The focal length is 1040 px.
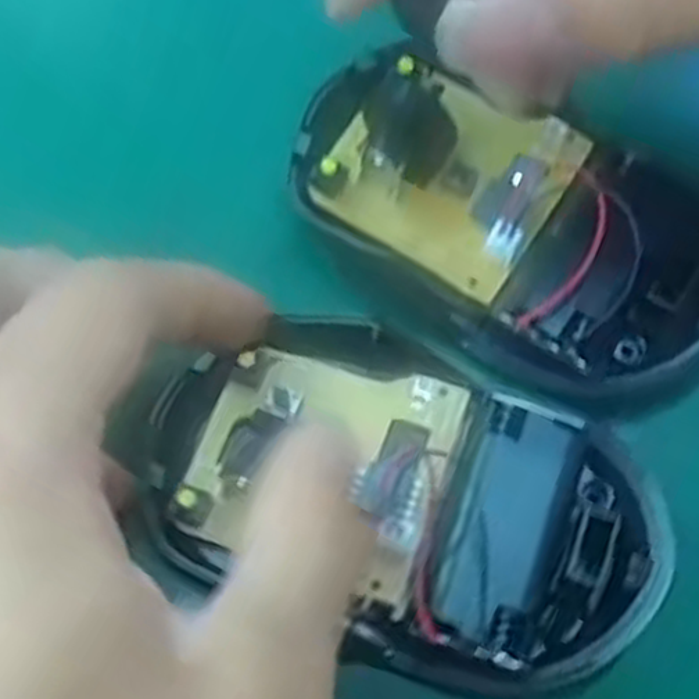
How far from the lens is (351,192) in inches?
8.88

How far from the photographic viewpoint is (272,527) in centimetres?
15.0

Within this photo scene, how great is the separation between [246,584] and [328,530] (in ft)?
0.05

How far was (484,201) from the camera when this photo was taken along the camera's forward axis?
0.730 feet

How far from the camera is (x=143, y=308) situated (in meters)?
0.16

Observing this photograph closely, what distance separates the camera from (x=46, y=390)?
13.9cm

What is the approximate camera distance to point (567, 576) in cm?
19.0

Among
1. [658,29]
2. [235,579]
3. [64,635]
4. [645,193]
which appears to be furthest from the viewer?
[645,193]

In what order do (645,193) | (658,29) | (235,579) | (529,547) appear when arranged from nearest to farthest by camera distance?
(235,579) → (658,29) → (529,547) → (645,193)

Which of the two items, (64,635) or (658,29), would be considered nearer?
(64,635)

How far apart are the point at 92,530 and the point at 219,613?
0.02 m

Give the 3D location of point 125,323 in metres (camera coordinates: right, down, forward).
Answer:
(-0.034, -0.004, 0.156)

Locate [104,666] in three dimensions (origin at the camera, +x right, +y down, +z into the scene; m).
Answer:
(-0.029, 0.038, 0.121)

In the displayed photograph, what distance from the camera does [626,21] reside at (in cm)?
16.6

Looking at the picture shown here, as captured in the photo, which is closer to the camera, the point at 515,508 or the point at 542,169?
the point at 515,508

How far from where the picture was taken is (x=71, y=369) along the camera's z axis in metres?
0.14

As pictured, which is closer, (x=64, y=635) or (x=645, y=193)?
(x=64, y=635)

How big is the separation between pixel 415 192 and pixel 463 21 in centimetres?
6.0

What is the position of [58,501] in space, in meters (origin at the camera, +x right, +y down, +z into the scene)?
(-0.036, 0.019, 0.128)

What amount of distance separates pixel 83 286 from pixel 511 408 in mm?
86

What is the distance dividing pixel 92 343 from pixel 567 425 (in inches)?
3.75

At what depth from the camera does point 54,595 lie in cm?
12.1
